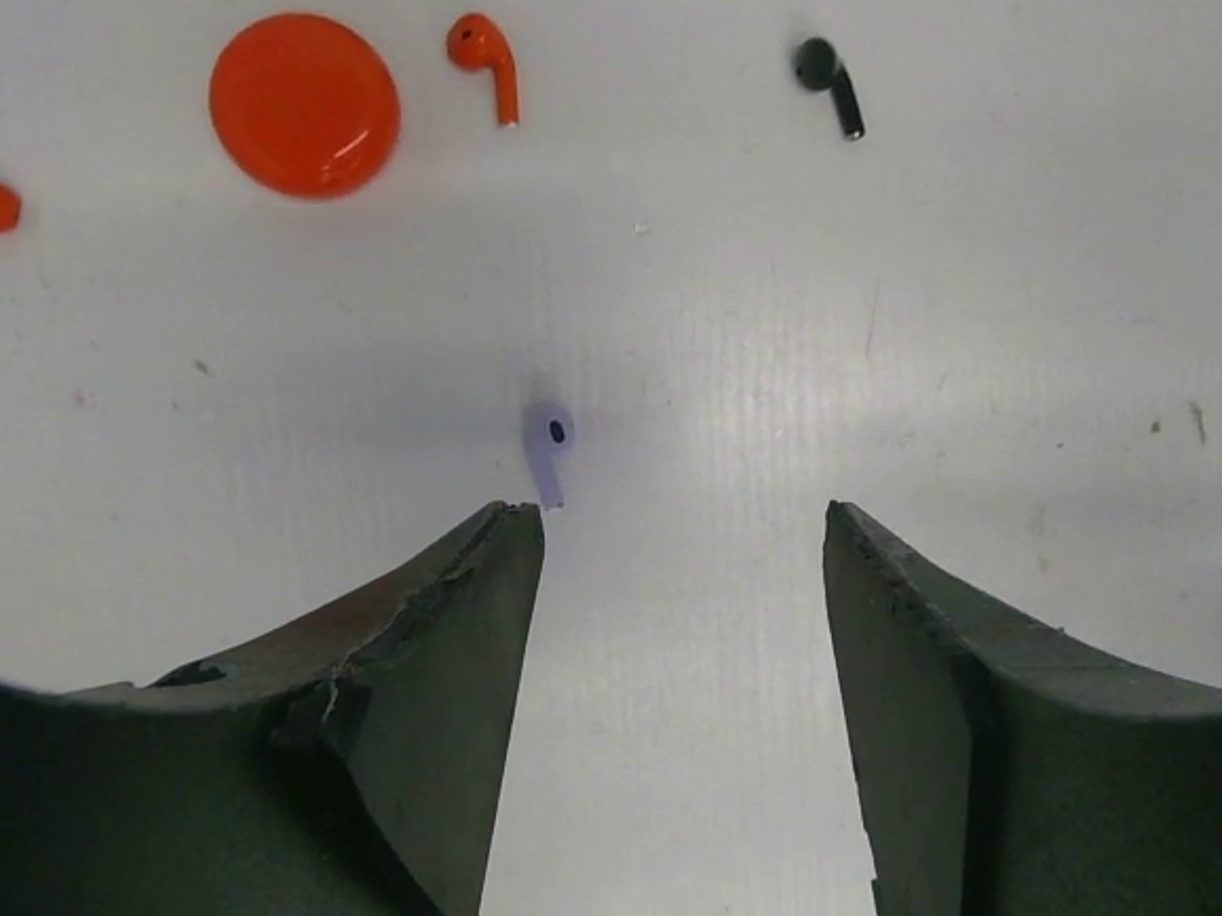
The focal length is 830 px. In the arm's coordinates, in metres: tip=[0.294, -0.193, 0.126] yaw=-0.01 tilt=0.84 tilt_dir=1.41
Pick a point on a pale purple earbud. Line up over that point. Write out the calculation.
Pale purple earbud: pixel (551, 431)
Where the gripper would land: (622, 459)
Offset right in the picture ≈ -0.021 m
Offset up in the picture ≈ 0.009 m
Picture right, in the arm's axes = (cos(yaw), sin(yaw)) = (cos(-0.01), sin(-0.01)) = (1.000, -0.010)
Picture up, in the arm's axes = (-sin(yaw), cos(yaw)) = (0.010, 1.000)
Move = offset right × picture right + offset up × picture up = -0.021 × (1.000, -0.010) + 0.009 × (0.010, 1.000) = (-0.021, 0.009) m
Goal = tip + move = (0.294, -0.193) + (-0.021, 0.009) = (0.273, -0.184) m
Length of the move = √((-0.021)² + 0.009²) = 0.023 m
Lined up already (within 0.02 m)? 0.023 ≥ 0.02, so no
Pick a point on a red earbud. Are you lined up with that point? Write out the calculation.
Red earbud: pixel (475, 45)
Where the gripper would land: (622, 459)
Offset right in the picture ≈ -0.042 m
Offset up in the picture ≈ 0.120 m
Picture right, in the arm's axes = (cos(yaw), sin(yaw)) = (cos(-0.01), sin(-0.01)) = (1.000, -0.010)
Picture up, in the arm's axes = (-sin(yaw), cos(yaw)) = (0.010, 1.000)
Move = offset right × picture right + offset up × picture up = -0.042 × (1.000, -0.010) + 0.120 × (0.010, 1.000) = (-0.041, 0.120) m
Goal = tip + move = (0.294, -0.193) + (-0.041, 0.120) = (0.253, -0.073) m
Length of the move = √((-0.041)² + 0.120²) = 0.127 m
Lined up (within 0.02 m)? 0.127 ≥ 0.02, so no
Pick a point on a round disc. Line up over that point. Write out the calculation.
Round disc: pixel (302, 91)
Where the gripper would land: (622, 459)
Offset right in the picture ≈ -0.087 m
Offset up in the picture ≈ 0.102 m
Picture right, in the arm's axes = (cos(yaw), sin(yaw)) = (cos(-0.01), sin(-0.01)) = (1.000, -0.010)
Picture up, in the arm's axes = (-sin(yaw), cos(yaw)) = (0.010, 1.000)
Move = offset right × picture right + offset up × picture up = -0.087 × (1.000, -0.010) + 0.102 × (0.010, 1.000) = (-0.086, 0.103) m
Goal = tip + move = (0.294, -0.193) + (-0.086, 0.103) = (0.208, -0.090) m
Length of the move = √((-0.086)² + 0.103²) = 0.134 m
Lined up already (within 0.02 m)? 0.134 ≥ 0.02, so no
